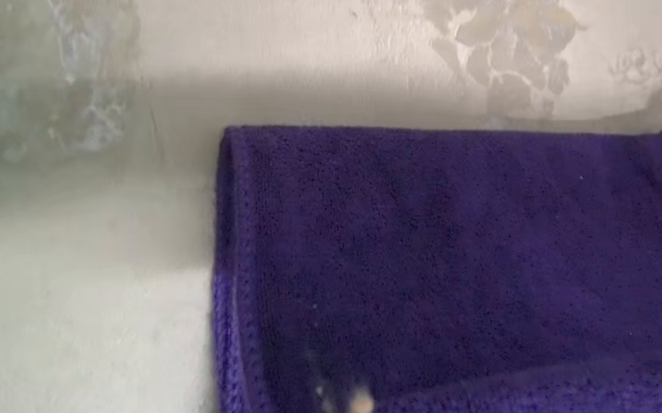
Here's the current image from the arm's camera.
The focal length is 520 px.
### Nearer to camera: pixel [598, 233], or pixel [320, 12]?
The closer one is pixel [320, 12].

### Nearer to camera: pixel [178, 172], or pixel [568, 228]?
The closer one is pixel [178, 172].

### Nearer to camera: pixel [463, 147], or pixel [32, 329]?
The closer one is pixel [32, 329].

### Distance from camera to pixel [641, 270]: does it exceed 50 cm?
no

